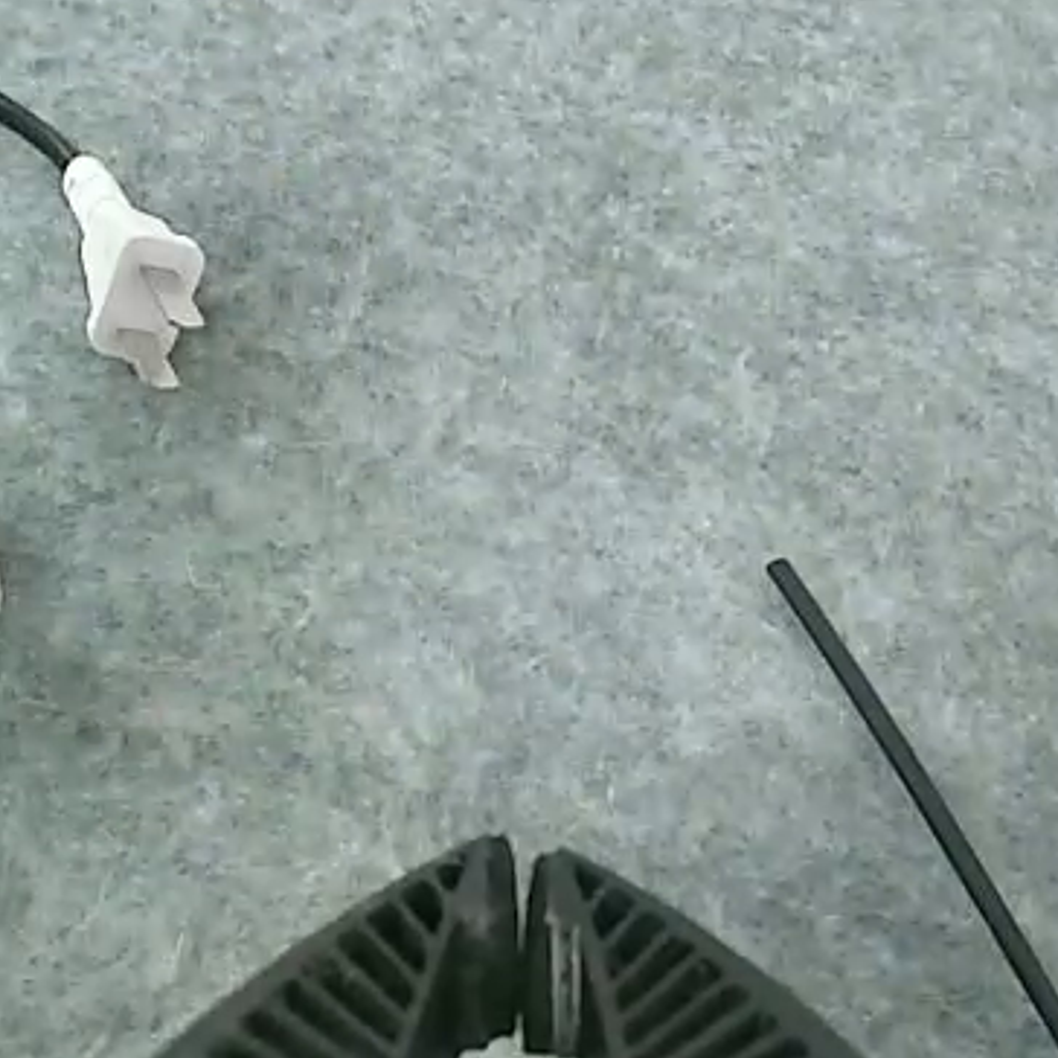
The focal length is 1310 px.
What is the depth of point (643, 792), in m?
0.218
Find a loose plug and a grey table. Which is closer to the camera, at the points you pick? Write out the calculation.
Loose plug: at (138, 277), depth ≈ 22.1 cm
Grey table: at (826, 306), depth ≈ 26.3 cm
Comparison: 22.1 < 26.3
Closer: loose plug
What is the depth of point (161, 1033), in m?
0.193
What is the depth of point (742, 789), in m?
0.221
